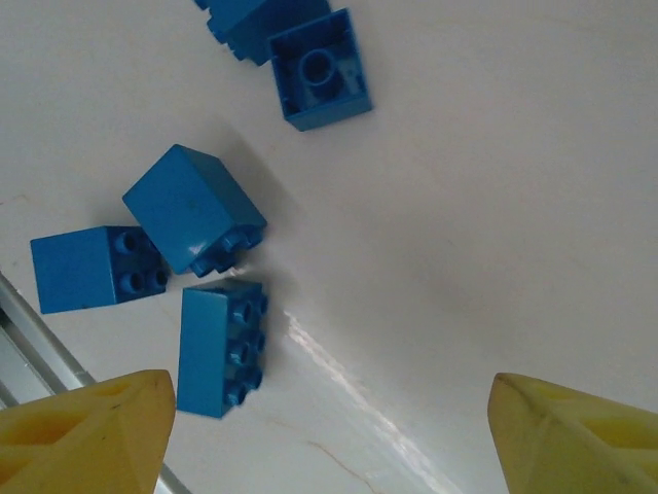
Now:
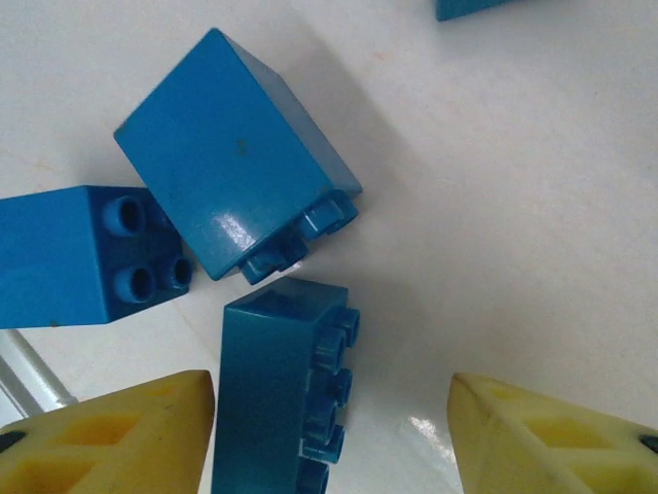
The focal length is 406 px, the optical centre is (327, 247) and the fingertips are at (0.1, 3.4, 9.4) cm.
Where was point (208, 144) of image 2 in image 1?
[173, 203]
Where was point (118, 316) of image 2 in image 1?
[123, 300]
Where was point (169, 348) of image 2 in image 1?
[151, 325]
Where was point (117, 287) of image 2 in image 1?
[122, 284]
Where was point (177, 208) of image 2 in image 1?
[157, 237]
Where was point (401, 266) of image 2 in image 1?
[291, 269]
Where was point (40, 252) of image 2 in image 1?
[78, 264]
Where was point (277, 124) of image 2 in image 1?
[208, 192]
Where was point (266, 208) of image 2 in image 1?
[203, 235]
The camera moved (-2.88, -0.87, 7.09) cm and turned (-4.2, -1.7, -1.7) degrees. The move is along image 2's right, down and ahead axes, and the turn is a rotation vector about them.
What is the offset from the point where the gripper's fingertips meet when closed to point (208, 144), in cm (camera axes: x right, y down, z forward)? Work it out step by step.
Same point in image 1: (173, 203)
Lens distortion: small
Without the rotation = (173, 203) rotated by (4.2, 1.7, 1.7) degrees = (187, 169)
Disparity in y = 169 − 144 = 25 px
Pixels from centre = 169 − 247 = -78 px
Depth = (focal length × move down − pixels from centre × move ahead) ÷ disparity = (406 × (-0.87) − (-78) × 7.09) ÷ 25 = (-353.22 − (-553.02)) ÷ 25 = 199.8 ÷ 25 = 8.0 cm
Right of the camera = (x − centre x) × depth ÷ focal length = (208 − 327) × 8.0 ÷ 406 = -2.3 cm
Down from the camera = (y − centre y) × depth ÷ focal length = (144 − 247) × 8.0 ÷ 406 = -2.0 cm
Offset = (right, down, depth) − fingertips = (-2.3, -2.0, 8.0) − (0.1, 3.4, 9.4) = (-2.4, -5.4, -1.4) cm
Between the fingers? no
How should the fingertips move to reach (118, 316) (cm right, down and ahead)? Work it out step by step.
Same point in image 1: (123, 300)
Lens distortion: small
Without the rotation = (123, 300) rotated by (4.2, 1.7, 1.7) degrees = (138, 264)
Disparity in y = 264 − 316 = -52 px
Pixels from centre = 264 − 247 = 17 px
Depth = (focal length × move down − pixels from centre × move ahead) ÷ disparity = (406 × (-0.87) − 17 × 7.09) ÷ (-52) = (-353.22 − 120.53) ÷ (-52) = -473.75 ÷ (-52) = 9.1 cm
Right of the camera = (x − centre x) × depth ÷ focal length = (118 − 327) × 9.1 ÷ 406 = -4.7 cm
Down from the camera = (y − centre y) × depth ÷ focal length = (316 − 247) × 9.1 ÷ 406 = 1.5 cm
Offset = (right, down, depth) − fingertips = (-4.7, 1.5, 9.1) − (0.1, 3.4, 9.4) = (-4.8, -1.9, -0.3) cm
Between the fingers? maybe
